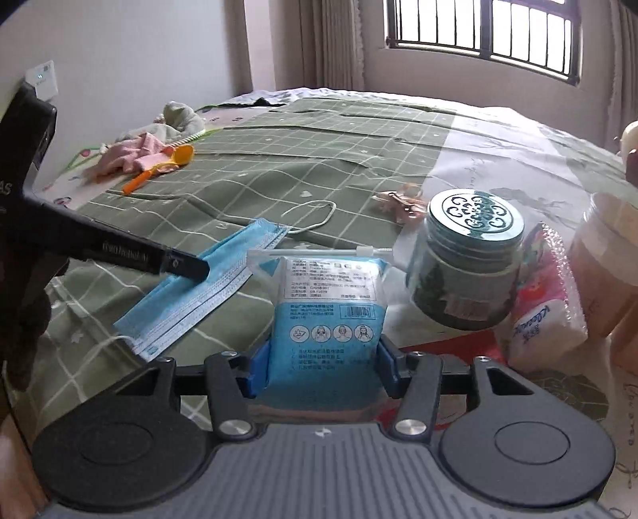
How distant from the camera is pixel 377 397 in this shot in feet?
0.372

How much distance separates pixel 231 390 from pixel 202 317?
147 millimetres

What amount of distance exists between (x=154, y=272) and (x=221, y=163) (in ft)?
1.154

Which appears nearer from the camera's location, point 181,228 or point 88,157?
point 181,228

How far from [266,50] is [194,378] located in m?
1.942

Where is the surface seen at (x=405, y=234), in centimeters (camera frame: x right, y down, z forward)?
(7.8, -3.3, 27.2)

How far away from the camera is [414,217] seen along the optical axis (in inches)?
10.91

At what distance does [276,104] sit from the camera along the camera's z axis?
2.967ft

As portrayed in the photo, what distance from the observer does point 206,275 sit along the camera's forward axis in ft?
0.716

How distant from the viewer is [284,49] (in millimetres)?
1671

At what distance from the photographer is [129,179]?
469 millimetres

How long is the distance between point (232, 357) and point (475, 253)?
13.5 centimetres

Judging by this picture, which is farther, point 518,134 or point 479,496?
point 518,134

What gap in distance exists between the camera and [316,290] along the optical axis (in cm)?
13.5

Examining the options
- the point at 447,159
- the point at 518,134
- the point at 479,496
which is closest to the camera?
the point at 479,496

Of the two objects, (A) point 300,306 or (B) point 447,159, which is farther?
(B) point 447,159

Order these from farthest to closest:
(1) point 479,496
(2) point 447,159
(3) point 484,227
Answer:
(2) point 447,159 → (3) point 484,227 → (1) point 479,496

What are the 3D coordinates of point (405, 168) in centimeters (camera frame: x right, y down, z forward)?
(12.2, -14.7, 40.7)

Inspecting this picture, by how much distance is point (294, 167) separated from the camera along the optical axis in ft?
1.267

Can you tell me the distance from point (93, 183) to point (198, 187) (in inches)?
14.91

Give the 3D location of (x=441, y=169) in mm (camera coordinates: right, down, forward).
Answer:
(174, -145, 393)

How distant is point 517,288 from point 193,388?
21.0 cm

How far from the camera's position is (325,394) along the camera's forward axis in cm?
11.5
